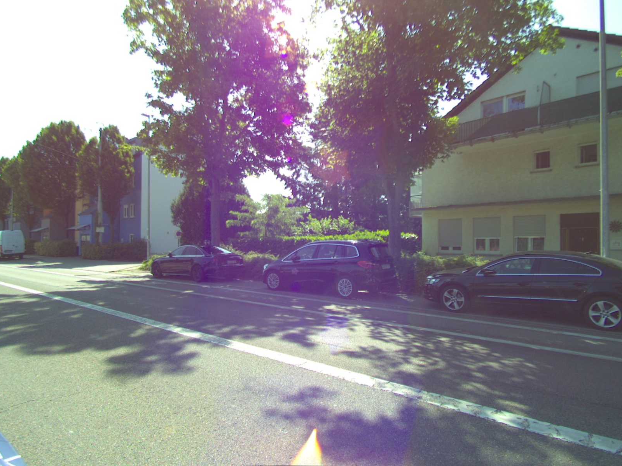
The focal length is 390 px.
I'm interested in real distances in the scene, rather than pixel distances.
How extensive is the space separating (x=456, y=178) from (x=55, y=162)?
35.5 meters

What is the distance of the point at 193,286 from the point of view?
13.8 metres

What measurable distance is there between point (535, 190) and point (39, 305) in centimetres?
1840

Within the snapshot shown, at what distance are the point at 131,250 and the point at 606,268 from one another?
107ft

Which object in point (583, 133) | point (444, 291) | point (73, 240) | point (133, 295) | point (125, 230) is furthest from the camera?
point (73, 240)

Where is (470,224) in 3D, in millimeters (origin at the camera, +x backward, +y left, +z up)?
(-19256, -7699, 396)

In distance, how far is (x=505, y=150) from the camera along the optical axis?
18.2m

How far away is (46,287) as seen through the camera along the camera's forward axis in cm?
1193

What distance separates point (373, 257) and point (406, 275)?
88.6 inches

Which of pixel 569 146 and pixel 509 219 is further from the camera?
pixel 509 219

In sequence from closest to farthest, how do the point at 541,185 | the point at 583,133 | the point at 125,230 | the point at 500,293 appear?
the point at 500,293
the point at 583,133
the point at 541,185
the point at 125,230

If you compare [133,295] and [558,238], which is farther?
[558,238]

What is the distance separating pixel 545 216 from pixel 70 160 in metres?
39.4

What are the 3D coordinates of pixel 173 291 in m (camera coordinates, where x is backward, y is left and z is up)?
(-11.83, 4.27, -1.77)

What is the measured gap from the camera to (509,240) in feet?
59.0

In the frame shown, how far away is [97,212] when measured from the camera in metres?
34.9

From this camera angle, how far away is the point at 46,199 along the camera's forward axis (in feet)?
117

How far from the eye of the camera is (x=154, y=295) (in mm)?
10437

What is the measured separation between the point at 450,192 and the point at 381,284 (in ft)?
36.3

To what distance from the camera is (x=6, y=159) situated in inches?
2043

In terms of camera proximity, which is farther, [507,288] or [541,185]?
[541,185]

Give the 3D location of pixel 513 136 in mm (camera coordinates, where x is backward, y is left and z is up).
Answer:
(-16799, -8474, 3949)

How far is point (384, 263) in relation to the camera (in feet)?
35.9
